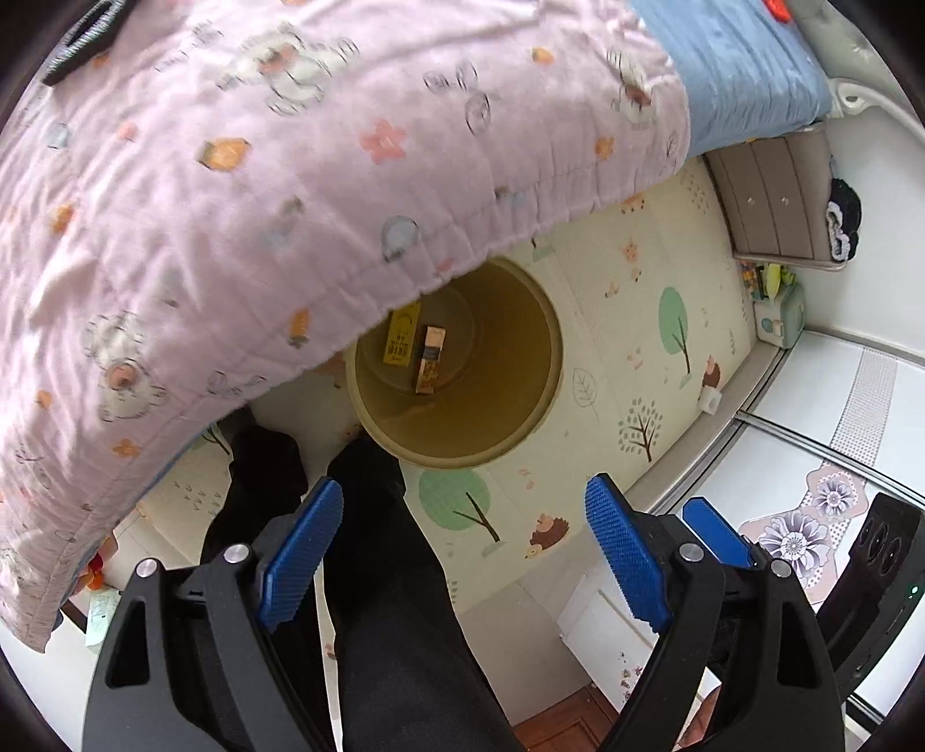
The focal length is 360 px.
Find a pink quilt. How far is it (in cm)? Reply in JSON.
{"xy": [226, 196], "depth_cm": 10.2}
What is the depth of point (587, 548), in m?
1.030
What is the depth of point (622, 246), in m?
0.767
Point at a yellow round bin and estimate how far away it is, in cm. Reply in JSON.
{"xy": [499, 374], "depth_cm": 60.5}
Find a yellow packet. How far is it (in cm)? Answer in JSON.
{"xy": [403, 324], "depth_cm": 62.6}
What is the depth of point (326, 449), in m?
0.682
